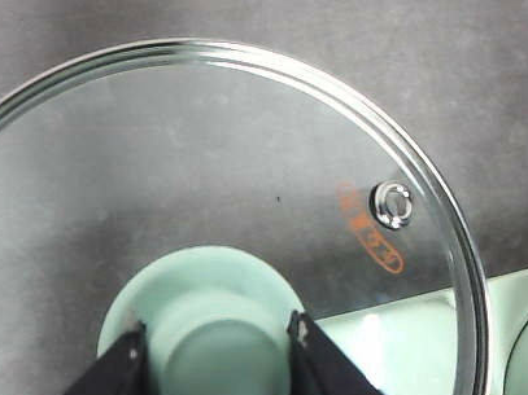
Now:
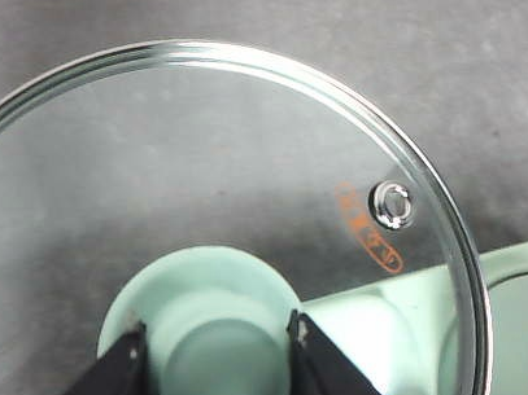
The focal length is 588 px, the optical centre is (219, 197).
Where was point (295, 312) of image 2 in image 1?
on the gripper
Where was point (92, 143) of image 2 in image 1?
[152, 147]
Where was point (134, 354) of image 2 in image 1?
on the gripper
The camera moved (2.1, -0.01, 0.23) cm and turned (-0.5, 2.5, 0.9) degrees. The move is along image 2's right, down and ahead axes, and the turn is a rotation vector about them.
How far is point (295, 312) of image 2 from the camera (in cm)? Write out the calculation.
Match in image 1: it moves with the camera, so can't triangulate
Depth ≈ 12.1 cm
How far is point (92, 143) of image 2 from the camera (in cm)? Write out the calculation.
Match in image 1: (152, 147)
Lens distortion: small
Corrected for the turn = (152, 147) rotated by (0.5, -2.5, -0.9) degrees = (125, 143)
Disparity in x = 125 − 92 = 33 px
Pixels from centre = 125 − 219 = -94 px
Depth = (focal length × move right − pixels from centre × move ahead) ÷ disparity = (588 × 2.1 − (-94) × 0.23) ÷ 33 = (1234.8 − (-21.62)) ÷ 33 = 1256.42 ÷ 33 = 38.1 cm
